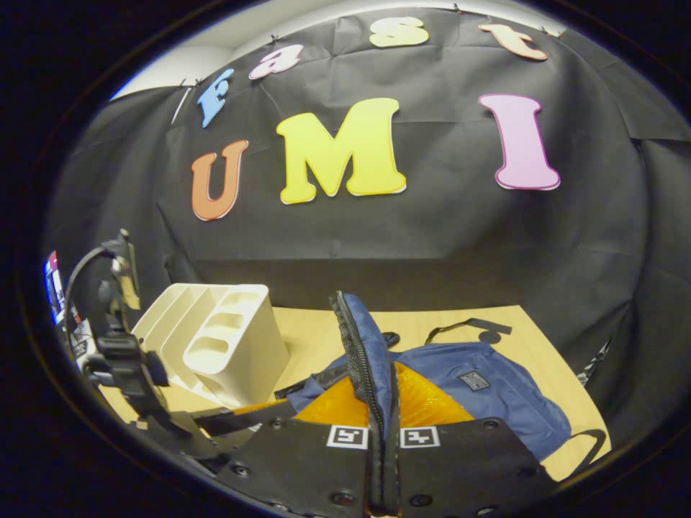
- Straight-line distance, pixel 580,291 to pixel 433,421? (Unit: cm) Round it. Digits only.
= 68
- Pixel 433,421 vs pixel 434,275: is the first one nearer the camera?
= yes
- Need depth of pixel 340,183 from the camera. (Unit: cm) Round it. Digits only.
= 57
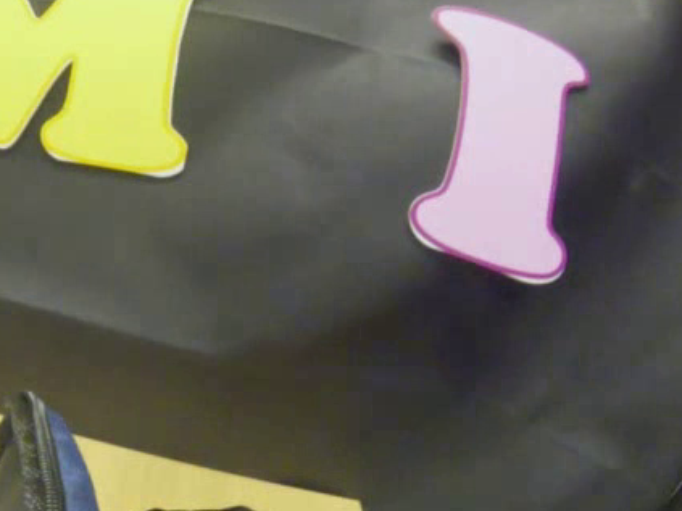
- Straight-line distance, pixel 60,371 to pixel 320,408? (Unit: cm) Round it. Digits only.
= 30
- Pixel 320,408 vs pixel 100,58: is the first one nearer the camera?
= no
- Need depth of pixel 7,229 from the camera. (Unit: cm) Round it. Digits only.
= 46
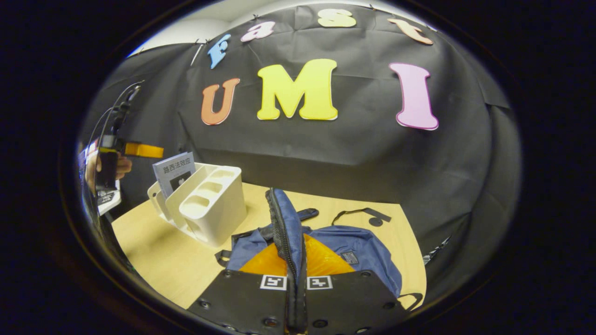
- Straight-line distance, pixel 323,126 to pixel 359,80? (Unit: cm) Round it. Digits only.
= 26
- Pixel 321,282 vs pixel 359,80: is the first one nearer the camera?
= yes
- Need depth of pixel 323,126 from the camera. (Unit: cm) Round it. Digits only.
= 54
